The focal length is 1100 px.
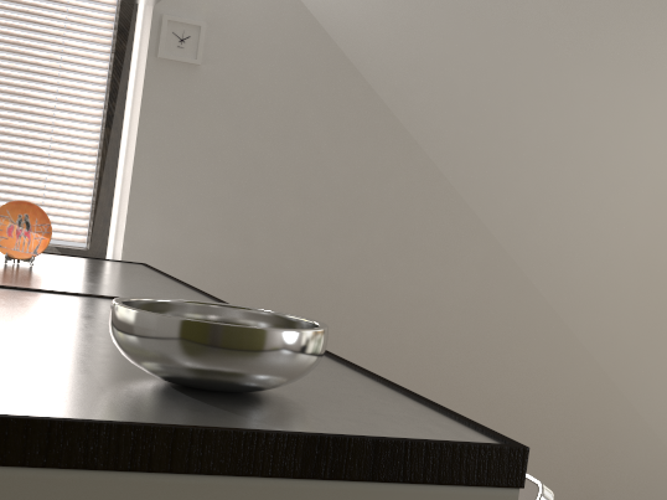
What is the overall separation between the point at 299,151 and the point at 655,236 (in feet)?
6.31

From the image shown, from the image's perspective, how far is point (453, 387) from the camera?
5198 millimetres

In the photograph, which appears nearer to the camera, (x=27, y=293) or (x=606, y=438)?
(x=27, y=293)

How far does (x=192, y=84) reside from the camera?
4700 millimetres

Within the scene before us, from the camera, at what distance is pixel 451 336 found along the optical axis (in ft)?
17.0

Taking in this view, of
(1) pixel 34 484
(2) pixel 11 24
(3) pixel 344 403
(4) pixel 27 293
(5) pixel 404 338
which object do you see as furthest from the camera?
(5) pixel 404 338

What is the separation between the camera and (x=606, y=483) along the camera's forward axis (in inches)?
217

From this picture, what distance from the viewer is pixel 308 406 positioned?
1511 millimetres

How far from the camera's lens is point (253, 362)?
1453 millimetres

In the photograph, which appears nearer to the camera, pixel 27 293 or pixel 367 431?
pixel 367 431

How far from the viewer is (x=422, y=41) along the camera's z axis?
5.03 m

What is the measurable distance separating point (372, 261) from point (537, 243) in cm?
86

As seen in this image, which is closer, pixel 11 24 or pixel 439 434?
pixel 439 434

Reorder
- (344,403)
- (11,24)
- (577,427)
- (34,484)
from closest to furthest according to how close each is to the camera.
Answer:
(34,484) < (344,403) < (11,24) < (577,427)

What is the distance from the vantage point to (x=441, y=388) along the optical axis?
5.18 meters

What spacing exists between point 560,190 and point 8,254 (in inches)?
114

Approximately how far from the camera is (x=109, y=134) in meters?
4.86

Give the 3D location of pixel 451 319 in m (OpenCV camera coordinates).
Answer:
(0.56, 0.33, 5.17)

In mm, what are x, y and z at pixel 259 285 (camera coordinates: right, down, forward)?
(-323, 158, 4854)

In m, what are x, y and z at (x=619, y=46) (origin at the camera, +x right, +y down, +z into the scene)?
(1.41, -1.00, 5.37)

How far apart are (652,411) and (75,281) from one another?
11.6 ft

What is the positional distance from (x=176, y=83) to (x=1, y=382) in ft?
11.2

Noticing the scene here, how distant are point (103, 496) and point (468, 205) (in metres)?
4.07
